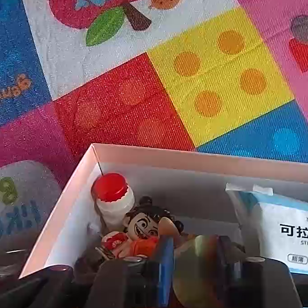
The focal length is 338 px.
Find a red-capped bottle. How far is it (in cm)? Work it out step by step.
Pixel: (113, 198)
Edge pixels: (103, 174), (123, 217)
Span in the image = √((123 - 103)² + (217 - 174)²) = 47 px
Physical span ≈ 3.1 cm
Distance from the camera = focal length · physical span / span in the image = 338 · 3.1 / 47 = 22.3 cm
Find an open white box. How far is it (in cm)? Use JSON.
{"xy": [233, 159], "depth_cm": 19.8}
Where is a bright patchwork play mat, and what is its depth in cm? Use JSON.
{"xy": [219, 75], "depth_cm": 28.2}
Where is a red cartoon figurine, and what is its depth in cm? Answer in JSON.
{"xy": [143, 233], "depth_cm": 20.6}
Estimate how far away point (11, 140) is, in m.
0.275
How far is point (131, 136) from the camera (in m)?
0.279
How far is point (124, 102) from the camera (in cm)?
28.4
